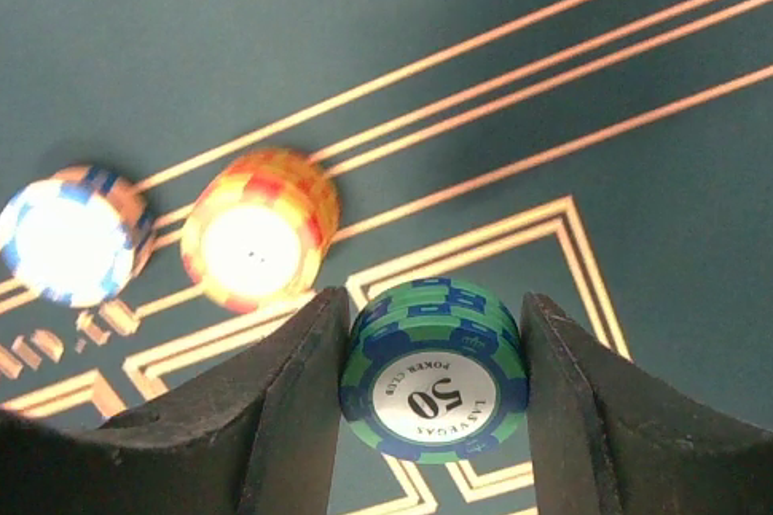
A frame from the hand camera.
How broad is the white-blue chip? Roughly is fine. 4 centimetres
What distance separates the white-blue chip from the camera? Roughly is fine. 19 centimetres
